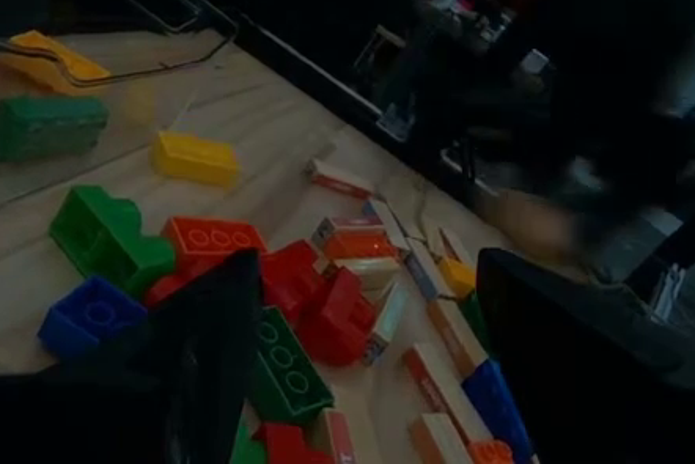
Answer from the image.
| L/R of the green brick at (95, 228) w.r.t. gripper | Left. |
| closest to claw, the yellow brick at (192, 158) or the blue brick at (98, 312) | The blue brick. |
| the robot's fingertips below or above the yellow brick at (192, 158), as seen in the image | Below. |
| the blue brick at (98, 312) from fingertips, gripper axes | Left by 5 inches, then down by 3 inches, then forward by 4 inches. |
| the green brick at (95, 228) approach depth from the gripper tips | 6 inches. |
